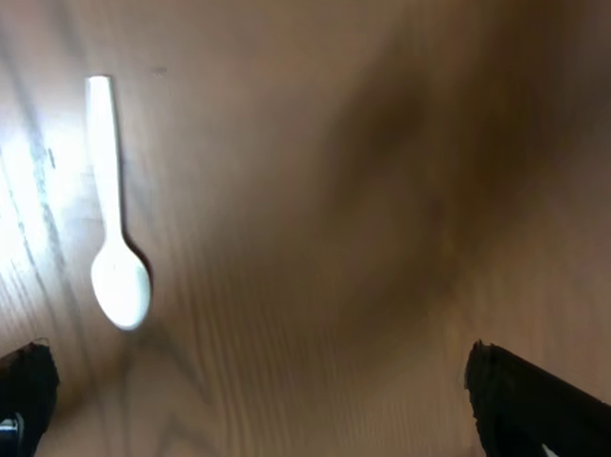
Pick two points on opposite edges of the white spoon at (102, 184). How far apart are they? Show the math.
Physical size ≈ 15.3 cm
Edges: (87, 107), (130, 329)
Size in pixels = sqrt((130 - 87)^2 + (329 - 107)^2) = 226 px
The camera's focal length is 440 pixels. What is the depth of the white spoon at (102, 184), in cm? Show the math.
Depth = focal length * physical size / size in pixels = 440 * 15.3 / 226 = 29.8 cm
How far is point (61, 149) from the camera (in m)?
0.274
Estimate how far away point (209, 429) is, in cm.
34.0
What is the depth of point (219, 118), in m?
0.273
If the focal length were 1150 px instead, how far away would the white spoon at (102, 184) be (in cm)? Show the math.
Depth = focal length * physical size / size in pixels = 1150 * 15.3 / 226 = 77.9 cm
